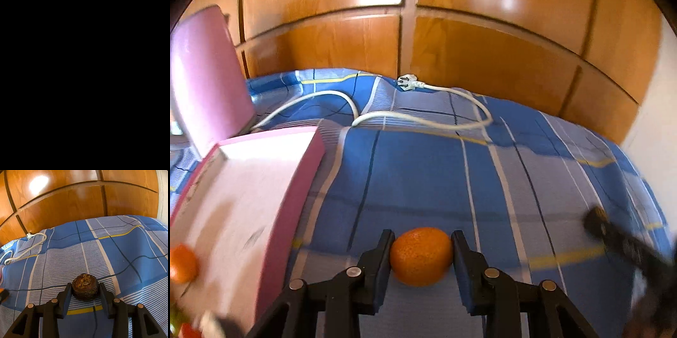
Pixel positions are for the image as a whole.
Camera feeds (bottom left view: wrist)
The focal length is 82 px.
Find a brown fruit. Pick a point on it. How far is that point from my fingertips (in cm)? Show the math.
Where the fingertips would meet: pixel (85, 285), depth ≈ 12.9 cm
Brown fruit: pixel (85, 287), depth ≈ 10.3 cm
Forward = object depth − fingertip depth = 10.3 − 12.9 = -2.6 cm
Right of the fingertips ≈ -0.1 cm
Down from the fingertips ≈ -0.4 cm
Total distance = √(forward² + right² + down²) = √((-2.6)² + (-0.1)² + (-0.4)²) = 2.6 cm
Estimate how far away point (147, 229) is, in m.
0.20
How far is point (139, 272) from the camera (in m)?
0.11
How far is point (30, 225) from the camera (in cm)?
29.1
